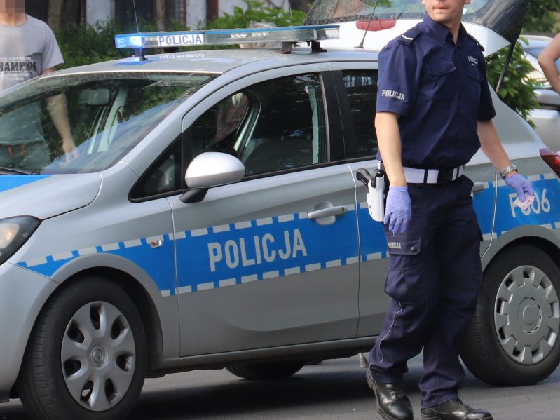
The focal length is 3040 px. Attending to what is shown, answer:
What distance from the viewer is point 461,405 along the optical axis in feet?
40.9

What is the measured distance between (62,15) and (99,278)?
14907 millimetres

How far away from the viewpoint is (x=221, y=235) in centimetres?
1289

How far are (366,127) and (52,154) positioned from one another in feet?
5.86

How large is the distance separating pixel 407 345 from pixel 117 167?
1407 millimetres

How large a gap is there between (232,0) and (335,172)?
3488cm

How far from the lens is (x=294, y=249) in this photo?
524 inches

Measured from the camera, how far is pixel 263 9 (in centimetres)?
2497

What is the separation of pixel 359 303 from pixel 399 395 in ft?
4.11

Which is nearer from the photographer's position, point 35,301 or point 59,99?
point 35,301

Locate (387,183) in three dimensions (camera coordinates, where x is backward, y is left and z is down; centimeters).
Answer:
(-1223, -43, -11)

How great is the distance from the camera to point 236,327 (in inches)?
512

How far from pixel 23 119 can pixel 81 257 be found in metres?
1.85

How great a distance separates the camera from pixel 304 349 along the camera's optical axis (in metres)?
13.5

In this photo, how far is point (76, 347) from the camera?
12.0 m

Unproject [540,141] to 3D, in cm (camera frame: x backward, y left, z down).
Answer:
(-1527, -130, -34)

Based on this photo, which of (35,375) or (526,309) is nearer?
(35,375)

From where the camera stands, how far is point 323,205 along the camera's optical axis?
13542 mm

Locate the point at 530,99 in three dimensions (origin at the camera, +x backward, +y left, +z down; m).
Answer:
(-24.84, -2.04, -0.90)

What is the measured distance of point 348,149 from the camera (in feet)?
45.8

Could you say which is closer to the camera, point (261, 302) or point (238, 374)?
point (261, 302)
